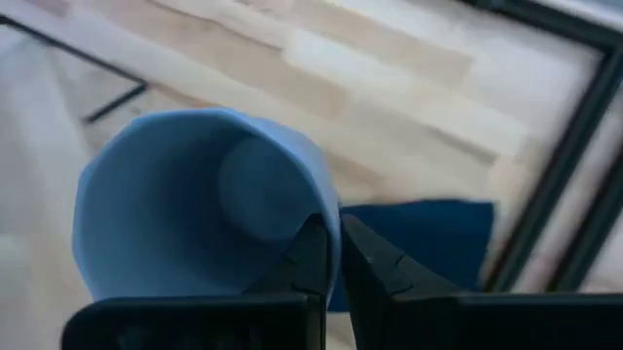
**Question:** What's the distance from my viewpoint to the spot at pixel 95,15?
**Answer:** ~0.438m

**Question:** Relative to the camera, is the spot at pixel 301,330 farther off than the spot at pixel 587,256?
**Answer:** no

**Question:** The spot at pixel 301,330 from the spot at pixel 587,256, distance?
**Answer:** ~0.416m

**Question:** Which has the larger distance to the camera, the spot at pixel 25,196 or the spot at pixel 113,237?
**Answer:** the spot at pixel 25,196

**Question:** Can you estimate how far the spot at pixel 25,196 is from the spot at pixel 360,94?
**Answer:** ~0.344m

